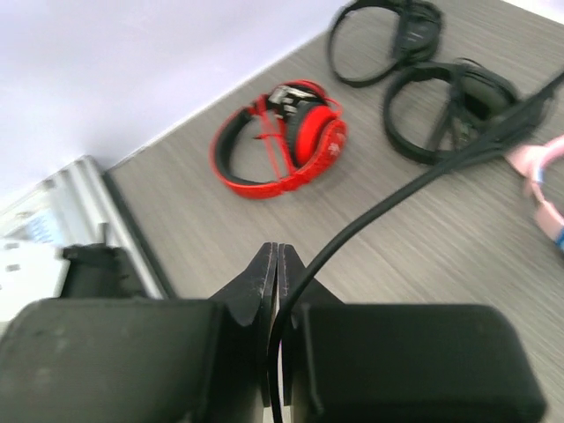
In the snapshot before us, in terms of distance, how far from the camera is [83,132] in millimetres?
561

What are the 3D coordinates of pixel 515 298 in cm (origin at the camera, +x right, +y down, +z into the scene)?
(24.6, 9.3, 36.2)

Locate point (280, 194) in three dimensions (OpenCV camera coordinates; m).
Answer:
(-0.004, -0.022, 0.456)

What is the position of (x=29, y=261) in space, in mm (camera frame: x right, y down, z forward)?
(-210, 42, 283)

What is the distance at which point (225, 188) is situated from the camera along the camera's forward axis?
505mm

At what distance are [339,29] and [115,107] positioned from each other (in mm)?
418

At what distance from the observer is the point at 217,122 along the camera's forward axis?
0.574 m

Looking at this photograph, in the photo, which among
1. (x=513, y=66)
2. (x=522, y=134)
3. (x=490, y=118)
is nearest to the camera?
(x=522, y=134)

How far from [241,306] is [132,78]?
0.572 metres

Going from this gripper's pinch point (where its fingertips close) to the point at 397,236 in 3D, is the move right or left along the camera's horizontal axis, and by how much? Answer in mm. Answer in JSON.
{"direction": "right", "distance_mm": 142}

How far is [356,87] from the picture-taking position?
1.793 feet

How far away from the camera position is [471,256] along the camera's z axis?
1.285ft

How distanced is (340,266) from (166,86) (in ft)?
1.396

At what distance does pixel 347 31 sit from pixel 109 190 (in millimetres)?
498

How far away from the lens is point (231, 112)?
22.77 inches

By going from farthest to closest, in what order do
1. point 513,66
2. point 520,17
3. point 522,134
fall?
point 520,17 > point 513,66 > point 522,134

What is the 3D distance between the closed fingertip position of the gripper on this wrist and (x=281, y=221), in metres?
0.311

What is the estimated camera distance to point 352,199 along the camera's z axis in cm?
45.6

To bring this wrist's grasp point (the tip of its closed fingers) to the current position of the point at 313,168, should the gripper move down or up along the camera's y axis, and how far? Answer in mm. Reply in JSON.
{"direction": "up", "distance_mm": 71}

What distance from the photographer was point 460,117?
1.497ft

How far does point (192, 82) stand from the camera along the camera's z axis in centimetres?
61.2

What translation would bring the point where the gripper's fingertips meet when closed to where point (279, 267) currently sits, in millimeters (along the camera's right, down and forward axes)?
(2, 0, -38)

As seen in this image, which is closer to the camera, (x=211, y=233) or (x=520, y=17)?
(x=211, y=233)

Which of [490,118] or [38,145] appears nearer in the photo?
[490,118]

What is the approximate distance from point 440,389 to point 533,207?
1.540 feet
